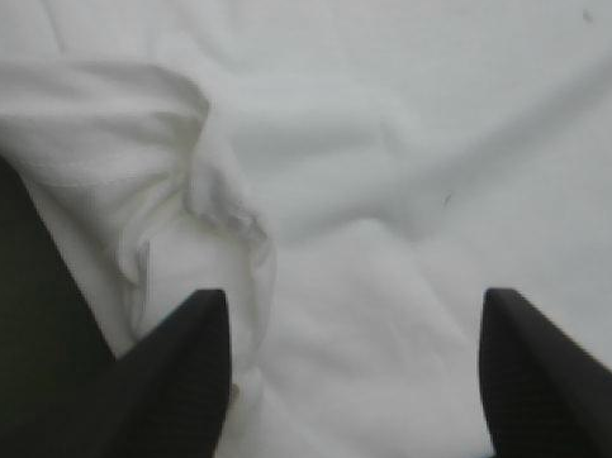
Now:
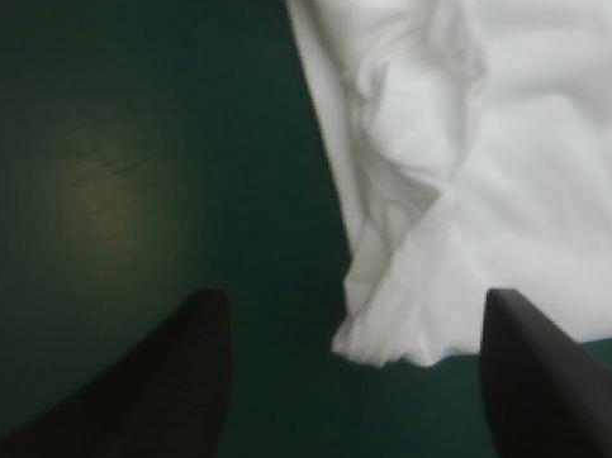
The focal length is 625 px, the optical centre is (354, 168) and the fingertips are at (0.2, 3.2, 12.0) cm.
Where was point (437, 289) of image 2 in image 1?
out of view
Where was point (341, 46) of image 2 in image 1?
[91, 225]
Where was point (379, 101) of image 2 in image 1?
[148, 287]
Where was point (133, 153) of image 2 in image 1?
out of view
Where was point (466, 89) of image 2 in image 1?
[249, 257]
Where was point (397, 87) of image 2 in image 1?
[166, 267]
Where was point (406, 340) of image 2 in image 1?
out of view
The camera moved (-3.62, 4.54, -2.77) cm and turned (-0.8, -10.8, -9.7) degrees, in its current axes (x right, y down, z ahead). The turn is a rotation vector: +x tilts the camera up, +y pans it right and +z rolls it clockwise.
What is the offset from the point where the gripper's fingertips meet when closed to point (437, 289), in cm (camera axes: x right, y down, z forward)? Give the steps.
Match in image 1: out of view, so can't triangulate
Depth by eye: about 23.0 cm
Right of the camera = (x - centre x) * depth / focal length = (437 - 354) * 23.0 / 625 = 3.1 cm
Down from the camera = (y - centre y) * depth / focal length = (289 - 168) * 23.0 / 625 = 4.5 cm
Offset = (right, down, depth) - fingertips = (3.1, 4.5, 23.0) - (0.2, 3.2, 12.0) = (2.9, 1.3, 11.0) cm
If I closed now, would that point be between the fingertips? no
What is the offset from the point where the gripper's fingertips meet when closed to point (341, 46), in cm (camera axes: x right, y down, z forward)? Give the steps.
Match in image 1: (91, 225)
Lens distortion: small
Without the rotation = (91, 225) rotated by (0.8, 10.8, 9.7) degrees = (216, 180)
Parallax in y = 180 - 46 = 134 px
Pixels from centre = 180 - 168 = 12 px
Depth = (focal length * move down - pixels from centre * move ahead) / parallax = (625 * 4.54 - 12 * (-2.77)) / 134 = (2837.5 - (-33.24)) / 134 = 2870.74 / 134 = 21.4 cm
Right of the camera = (x - centre x) * depth / focal length = (341 - 354) * 21.4 / 625 = -0.4 cm
Down from the camera = (y - centre y) * depth / focal length = (46 - 168) * 21.4 / 625 = -4.2 cm
Offset = (right, down, depth) - fingertips = (-0.4, -4.2, 21.4) - (0.2, 3.2, 12.0) = (-0.6, -7.4, 9.4) cm
If I closed now, would that point be between the fingertips? no
